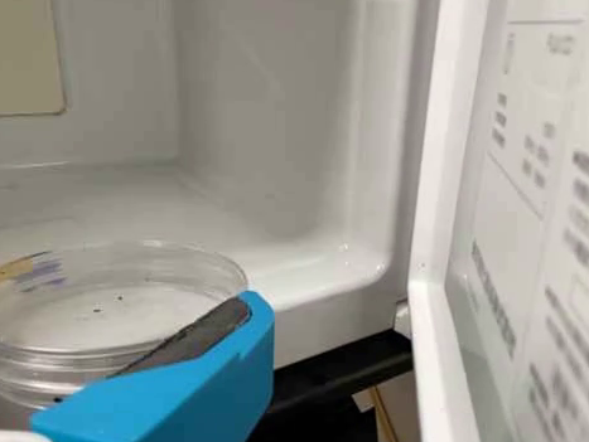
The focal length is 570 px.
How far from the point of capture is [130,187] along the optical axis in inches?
15.75

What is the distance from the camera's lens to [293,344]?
0.838 ft

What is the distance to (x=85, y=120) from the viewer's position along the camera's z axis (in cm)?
42.9

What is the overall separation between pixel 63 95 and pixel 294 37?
192 mm

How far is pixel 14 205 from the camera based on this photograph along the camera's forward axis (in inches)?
13.93

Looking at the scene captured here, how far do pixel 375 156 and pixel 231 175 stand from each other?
143 mm

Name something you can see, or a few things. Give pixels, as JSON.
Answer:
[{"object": "petri dish", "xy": [102, 282]}]

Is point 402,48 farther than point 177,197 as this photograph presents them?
No

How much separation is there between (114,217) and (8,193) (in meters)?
0.08

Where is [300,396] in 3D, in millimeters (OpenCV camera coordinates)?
(3, 79, 254)

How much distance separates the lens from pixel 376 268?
27.4 centimetres

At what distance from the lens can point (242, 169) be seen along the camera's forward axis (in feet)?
1.23

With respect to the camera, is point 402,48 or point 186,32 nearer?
point 402,48

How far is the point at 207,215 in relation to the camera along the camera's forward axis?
0.36 meters

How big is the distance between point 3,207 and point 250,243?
0.15 meters

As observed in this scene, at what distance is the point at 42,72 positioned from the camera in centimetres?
40.6

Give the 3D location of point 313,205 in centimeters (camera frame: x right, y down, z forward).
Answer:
(1.0, -0.8, 31.5)
